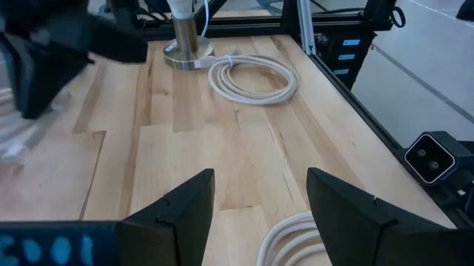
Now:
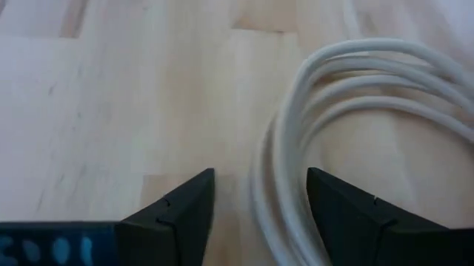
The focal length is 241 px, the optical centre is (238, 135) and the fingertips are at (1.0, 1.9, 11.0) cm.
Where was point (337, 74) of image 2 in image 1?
[289, 235]
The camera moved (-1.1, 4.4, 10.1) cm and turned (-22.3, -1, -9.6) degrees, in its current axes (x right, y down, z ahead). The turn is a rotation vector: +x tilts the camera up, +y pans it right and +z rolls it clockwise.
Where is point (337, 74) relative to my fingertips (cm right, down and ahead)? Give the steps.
Same point in image 1: (289, 235)
Lens distortion: small
Without the rotation = (289, 235) rotated by (22.3, 1, 9.6) degrees = (281, 143)
Disparity in y = 143 - 74 = 69 px
Pixels from centre = 143 - 135 = 8 px
Depth = (focal length × move down - pixels from centre × move ahead) / disparity = (241 × 4.4 - 8 × 10.1) / 69 = (1060.4 - 80.8) / 69 = 979.6 / 69 = 14.2 cm
Right of the camera = (x - centre x) × depth / focal length = (337 - 238) × 14.2 / 241 = 5.8 cm
Down from the camera = (y - centre y) × depth / focal length = (74 - 135) × 14.2 / 241 = -3.6 cm
Offset = (right, down, depth) - fingertips = (5.8, -3.6, 14.2) - (1.0, 1.9, 11.0) = (4.8, -5.5, 3.2) cm
If I closed now, would that point be between the fingertips? no
